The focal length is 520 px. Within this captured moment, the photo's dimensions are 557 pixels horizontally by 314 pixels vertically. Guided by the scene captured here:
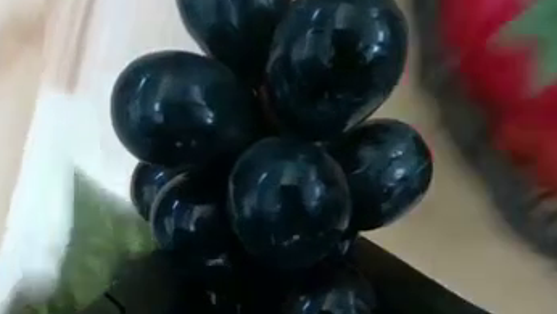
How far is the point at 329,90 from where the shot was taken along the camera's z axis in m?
0.075

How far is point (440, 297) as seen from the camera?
7.7cm

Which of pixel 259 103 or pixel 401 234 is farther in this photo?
pixel 401 234

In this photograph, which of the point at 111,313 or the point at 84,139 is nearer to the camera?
the point at 111,313

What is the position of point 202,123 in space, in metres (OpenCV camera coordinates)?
(-0.011, -0.005, 0.075)

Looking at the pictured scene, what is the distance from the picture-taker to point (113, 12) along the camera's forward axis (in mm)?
290

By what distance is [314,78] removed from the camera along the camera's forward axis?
0.244ft

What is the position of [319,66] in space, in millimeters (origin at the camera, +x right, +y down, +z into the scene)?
(5, -12, 74)

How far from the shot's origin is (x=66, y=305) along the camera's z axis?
0.277 metres

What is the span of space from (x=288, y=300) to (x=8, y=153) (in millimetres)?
255

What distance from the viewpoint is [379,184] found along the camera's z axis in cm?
8.7

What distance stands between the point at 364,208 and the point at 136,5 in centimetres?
24.4

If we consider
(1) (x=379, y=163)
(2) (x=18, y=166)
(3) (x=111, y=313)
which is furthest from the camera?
(2) (x=18, y=166)

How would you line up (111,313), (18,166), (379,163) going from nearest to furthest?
(111,313)
(379,163)
(18,166)

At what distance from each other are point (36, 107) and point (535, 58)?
253 mm

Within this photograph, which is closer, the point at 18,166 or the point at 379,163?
the point at 379,163

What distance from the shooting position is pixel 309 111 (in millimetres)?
78

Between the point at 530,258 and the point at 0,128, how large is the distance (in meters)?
0.302

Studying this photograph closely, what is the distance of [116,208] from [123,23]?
0.347 ft

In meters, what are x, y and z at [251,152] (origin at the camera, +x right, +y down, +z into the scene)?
(-0.004, -0.001, 0.077)

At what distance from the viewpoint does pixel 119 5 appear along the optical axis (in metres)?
0.291

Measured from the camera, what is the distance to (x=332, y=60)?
73 mm

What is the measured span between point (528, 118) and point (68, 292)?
24.8 centimetres
